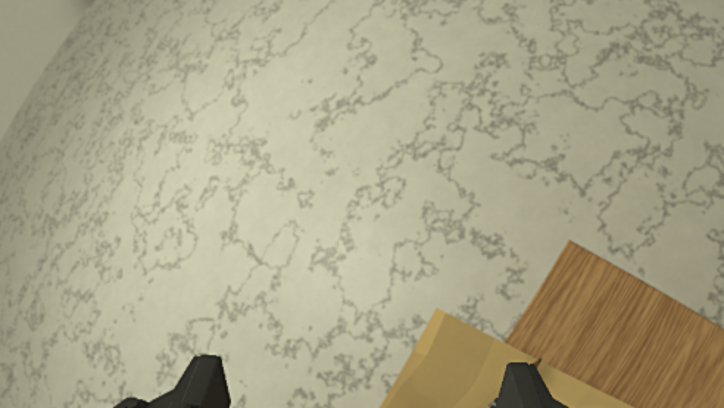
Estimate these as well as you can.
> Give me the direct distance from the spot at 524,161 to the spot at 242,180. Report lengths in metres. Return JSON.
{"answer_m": 0.91}
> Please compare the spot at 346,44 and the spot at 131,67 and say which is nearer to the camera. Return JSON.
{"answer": "spot at 346,44"}
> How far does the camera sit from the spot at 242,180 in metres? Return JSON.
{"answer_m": 1.56}
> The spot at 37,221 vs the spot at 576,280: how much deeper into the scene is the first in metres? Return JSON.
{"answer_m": 1.92}
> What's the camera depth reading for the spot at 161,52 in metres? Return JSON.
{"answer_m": 2.28}
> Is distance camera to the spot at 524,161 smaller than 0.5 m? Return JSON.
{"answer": false}
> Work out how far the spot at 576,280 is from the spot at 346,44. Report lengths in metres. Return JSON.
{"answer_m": 1.40}
